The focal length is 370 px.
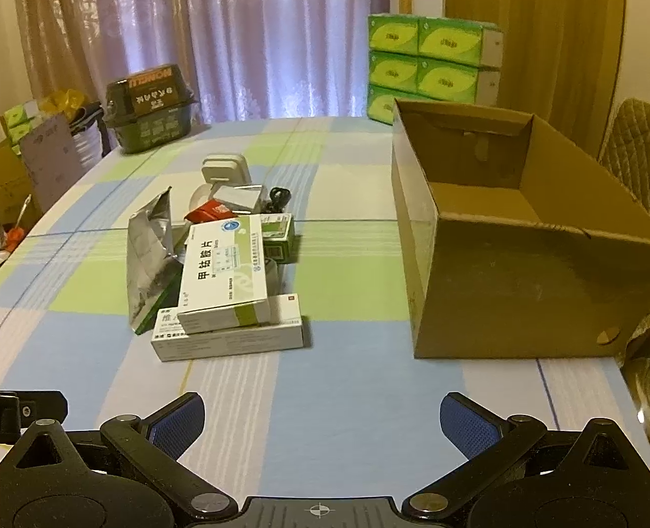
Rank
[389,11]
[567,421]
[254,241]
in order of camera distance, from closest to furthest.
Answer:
[567,421]
[254,241]
[389,11]

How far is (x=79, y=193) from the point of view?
58.5 centimetres

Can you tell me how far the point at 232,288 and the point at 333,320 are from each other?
3.75 inches

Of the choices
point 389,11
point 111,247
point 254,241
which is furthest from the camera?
point 389,11

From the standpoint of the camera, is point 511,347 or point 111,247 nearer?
point 511,347

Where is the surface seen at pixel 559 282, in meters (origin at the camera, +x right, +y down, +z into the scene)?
(0.163, 0.009, 0.224)

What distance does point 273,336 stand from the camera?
0.933 feet

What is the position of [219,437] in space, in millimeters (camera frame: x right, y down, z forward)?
(-74, 120, 235)

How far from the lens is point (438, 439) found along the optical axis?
0.229m

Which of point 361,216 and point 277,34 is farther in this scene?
point 277,34

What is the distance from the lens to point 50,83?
135.5cm

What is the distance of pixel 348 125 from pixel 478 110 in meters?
0.343

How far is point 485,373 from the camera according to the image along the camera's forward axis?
26.9 centimetres

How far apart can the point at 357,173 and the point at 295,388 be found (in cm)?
38.0

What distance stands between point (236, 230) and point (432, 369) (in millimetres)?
208

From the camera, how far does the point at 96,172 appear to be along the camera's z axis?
650 millimetres

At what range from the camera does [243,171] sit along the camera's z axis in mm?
490

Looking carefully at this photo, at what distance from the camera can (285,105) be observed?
156.3 centimetres

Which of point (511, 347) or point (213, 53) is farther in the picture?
point (213, 53)

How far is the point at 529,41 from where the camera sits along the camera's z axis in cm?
64.9

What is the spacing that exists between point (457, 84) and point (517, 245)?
50.0 cm

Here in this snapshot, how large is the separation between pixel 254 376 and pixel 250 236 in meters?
0.121

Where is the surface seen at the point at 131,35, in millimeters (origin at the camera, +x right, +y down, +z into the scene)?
(-821, -1028, 1249)
